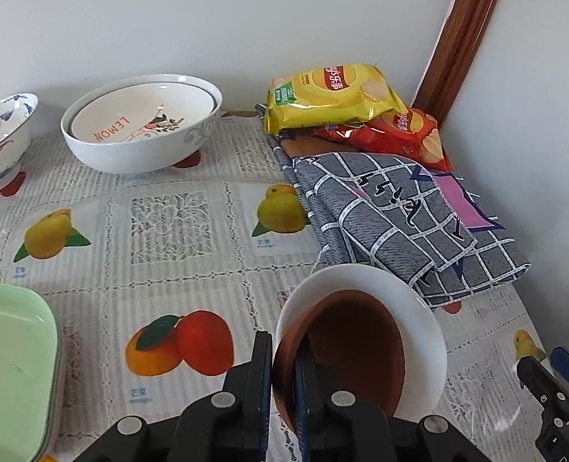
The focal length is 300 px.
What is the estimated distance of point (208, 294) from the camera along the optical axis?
0.239m

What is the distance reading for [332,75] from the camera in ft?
1.238

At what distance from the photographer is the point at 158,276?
23.9cm

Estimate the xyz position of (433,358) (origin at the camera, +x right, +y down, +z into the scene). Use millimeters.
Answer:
(107, 87, 182)

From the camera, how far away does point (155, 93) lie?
0.370 meters

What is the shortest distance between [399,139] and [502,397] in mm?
349

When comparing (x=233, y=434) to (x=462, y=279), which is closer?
(x=233, y=434)

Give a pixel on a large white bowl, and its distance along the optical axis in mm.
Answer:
(142,125), 365 mm

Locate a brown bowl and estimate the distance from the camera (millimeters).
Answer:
(349,355), 130 millimeters

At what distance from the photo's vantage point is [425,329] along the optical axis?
19.6 centimetres

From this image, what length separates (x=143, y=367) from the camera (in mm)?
187

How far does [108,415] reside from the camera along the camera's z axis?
0.512 feet

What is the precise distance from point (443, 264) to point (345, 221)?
115mm

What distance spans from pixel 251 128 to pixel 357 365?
1.227 feet

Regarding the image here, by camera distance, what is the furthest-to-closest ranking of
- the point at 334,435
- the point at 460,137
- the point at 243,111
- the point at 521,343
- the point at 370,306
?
1. the point at 460,137
2. the point at 243,111
3. the point at 521,343
4. the point at 370,306
5. the point at 334,435

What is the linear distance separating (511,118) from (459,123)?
0.126 m

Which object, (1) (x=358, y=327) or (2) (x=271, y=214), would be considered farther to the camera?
(2) (x=271, y=214)

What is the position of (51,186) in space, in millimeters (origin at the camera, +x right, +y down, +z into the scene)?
(-280, -64, 285)

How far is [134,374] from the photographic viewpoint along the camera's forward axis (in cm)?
18.1
